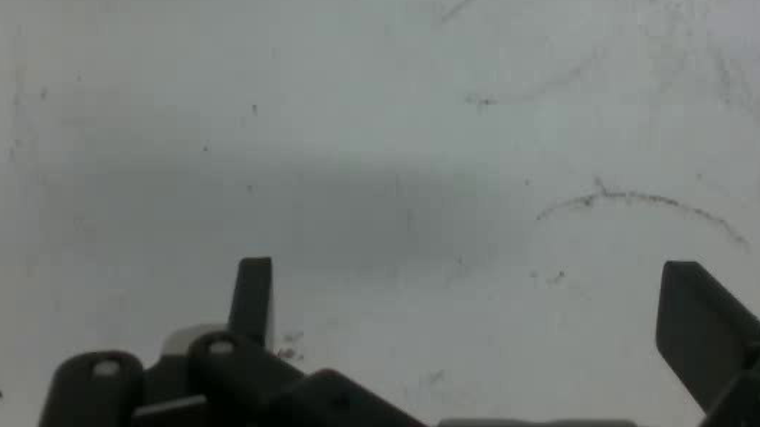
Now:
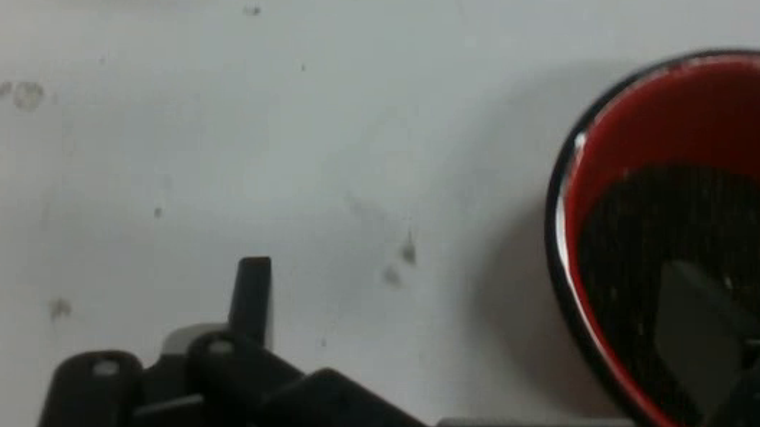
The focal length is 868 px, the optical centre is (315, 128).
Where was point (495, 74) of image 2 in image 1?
out of view
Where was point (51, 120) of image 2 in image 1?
out of view
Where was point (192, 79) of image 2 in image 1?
out of view
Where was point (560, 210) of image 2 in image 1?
out of view
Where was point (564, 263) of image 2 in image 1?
out of view
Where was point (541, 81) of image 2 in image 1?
out of view
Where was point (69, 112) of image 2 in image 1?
out of view
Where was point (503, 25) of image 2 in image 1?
out of view
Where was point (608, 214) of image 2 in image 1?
out of view
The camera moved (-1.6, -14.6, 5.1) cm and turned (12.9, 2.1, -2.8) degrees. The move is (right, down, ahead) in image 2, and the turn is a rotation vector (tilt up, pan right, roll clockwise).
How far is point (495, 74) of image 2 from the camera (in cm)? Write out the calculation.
In image 1: out of view, so can't triangulate
Estimated depth: about 38.0 cm
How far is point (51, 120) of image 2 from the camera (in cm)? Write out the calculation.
In image 1: out of view, so can't triangulate
Estimated depth: about 36.3 cm
